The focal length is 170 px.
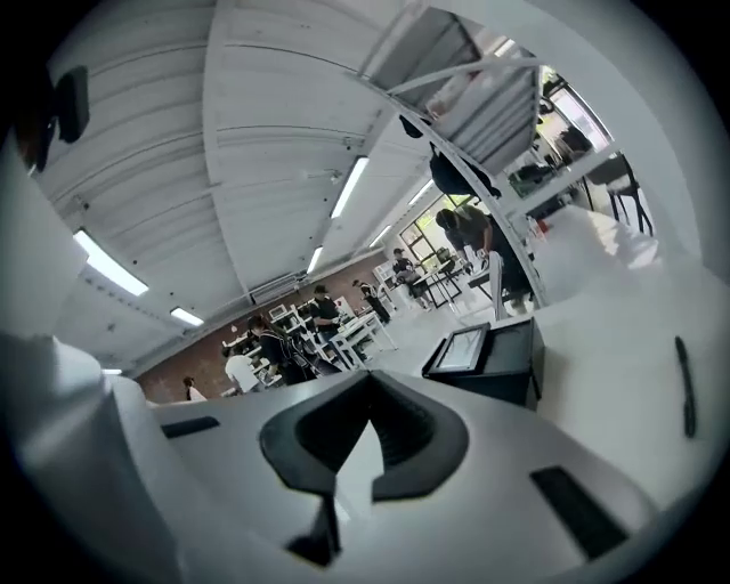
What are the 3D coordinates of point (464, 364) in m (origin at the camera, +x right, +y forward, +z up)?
(0.184, 0.293, -0.148)

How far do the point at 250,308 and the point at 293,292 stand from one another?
1.28 metres

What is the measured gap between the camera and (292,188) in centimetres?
212.4

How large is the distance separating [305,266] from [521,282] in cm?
508.2

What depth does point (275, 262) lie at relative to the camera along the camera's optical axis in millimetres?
3745

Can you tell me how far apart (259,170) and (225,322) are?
156.80 inches

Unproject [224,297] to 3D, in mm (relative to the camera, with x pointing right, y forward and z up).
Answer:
(-3461, 3354, -217)

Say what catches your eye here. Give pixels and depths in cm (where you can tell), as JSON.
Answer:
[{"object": "box", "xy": [493, 362], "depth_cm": 26.3}, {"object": "pen", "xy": [688, 391]}]

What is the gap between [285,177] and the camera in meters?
1.86

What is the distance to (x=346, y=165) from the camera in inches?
90.68

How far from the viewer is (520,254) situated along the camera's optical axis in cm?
44.4

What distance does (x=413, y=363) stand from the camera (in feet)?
7.09

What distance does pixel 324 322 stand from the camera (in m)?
3.06

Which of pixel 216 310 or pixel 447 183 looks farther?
pixel 216 310

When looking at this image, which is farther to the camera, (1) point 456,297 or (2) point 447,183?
(1) point 456,297

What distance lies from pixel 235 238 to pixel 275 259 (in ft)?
4.58

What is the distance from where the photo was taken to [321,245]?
3696mm

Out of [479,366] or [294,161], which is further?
[294,161]
